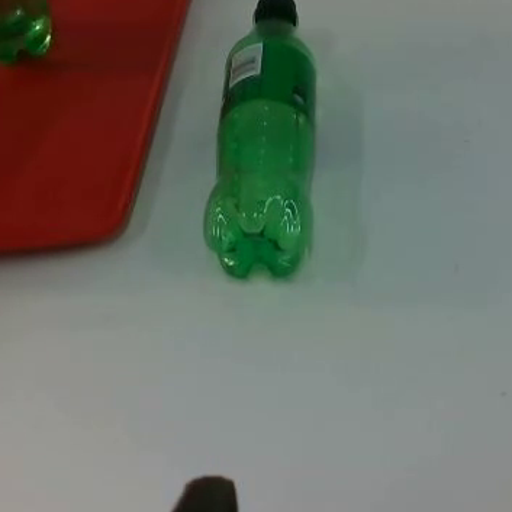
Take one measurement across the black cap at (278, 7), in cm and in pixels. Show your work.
Physical size: about 2.7 cm
Edges: (258, 6), (297, 9)
Size in pixels = sqrt((297 - 258)^2 + (9 - 6)^2) = 39 px
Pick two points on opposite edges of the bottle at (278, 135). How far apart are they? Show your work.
Physical size: about 5.7 cm
Edges: (217, 134), (313, 137)
Size in pixels = sqrt((313 - 217)^2 + (137 - 134)^2) = 96 px
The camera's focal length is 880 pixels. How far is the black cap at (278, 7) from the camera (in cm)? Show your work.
Depth = focal length * physical size / size in pixels = 880 * 2.7 / 39 = 60.9 cm
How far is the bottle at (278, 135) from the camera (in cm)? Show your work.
Depth = focal length * physical size / size in pixels = 880 * 5.7 / 96 = 52.2 cm
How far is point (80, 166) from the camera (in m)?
0.578
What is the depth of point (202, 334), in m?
0.488
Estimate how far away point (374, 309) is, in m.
0.492
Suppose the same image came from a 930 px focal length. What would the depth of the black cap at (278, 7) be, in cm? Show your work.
Depth = focal length * physical size / size in pixels = 930 * 2.7 / 39 = 64.4 cm
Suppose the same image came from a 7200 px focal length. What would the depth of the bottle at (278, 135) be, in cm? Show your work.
Depth = focal length * physical size / size in pixels = 7200 * 5.7 / 96 = 427.5 cm
